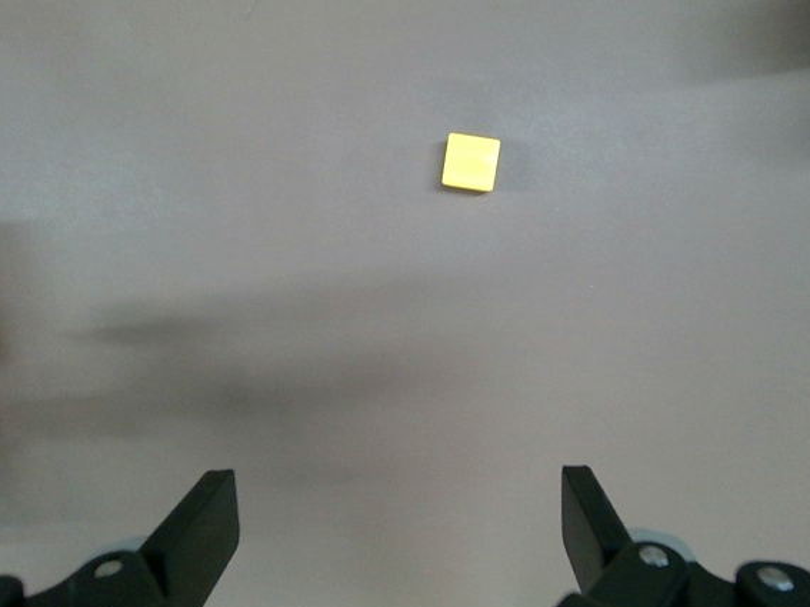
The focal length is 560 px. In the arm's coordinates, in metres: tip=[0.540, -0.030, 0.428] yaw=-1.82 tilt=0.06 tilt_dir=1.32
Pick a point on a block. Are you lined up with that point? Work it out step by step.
Block: at (469, 163)
Spot straight below the gripper: (444, 286)
Offset right in the image ≈ 0.026 m
Offset up in the image ≈ 0.124 m
Image right, in the arm's axes = (cos(yaw), sin(yaw)) = (cos(-1.82), sin(-1.82)) = (-0.247, -0.969)
Image up, in the arm's axes = (-sin(yaw), cos(yaw)) = (0.969, -0.247)
Move = offset right × image right + offset up × image up = 0.026 × (-0.247, -0.969) + 0.124 × (0.969, -0.247) = (0.114, -0.056) m
New position = tip + move = (0.540, -0.030) + (0.114, -0.056) = (0.654, -0.086) m
Length of the move = √(0.114² + (-0.056)²) = 0.127 m
Lined up (within 0.02 m)? 0.127 ≥ 0.02, so no
